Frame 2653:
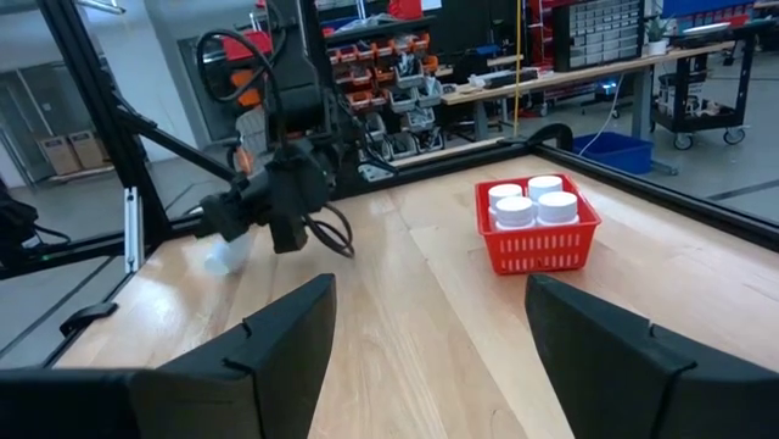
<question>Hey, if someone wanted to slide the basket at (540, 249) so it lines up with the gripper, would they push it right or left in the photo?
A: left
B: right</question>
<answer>A</answer>
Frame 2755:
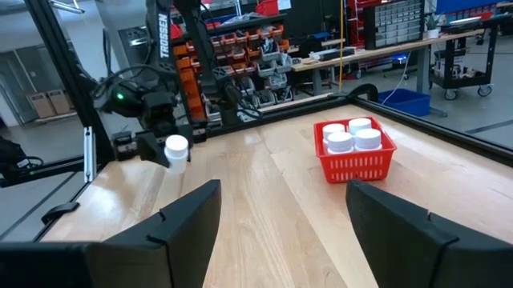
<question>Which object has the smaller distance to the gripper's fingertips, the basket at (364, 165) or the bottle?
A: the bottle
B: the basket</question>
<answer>B</answer>
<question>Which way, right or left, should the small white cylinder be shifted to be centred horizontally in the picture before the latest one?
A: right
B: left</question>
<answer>B</answer>
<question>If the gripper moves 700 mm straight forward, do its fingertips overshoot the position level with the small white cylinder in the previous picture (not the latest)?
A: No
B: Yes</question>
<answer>B</answer>
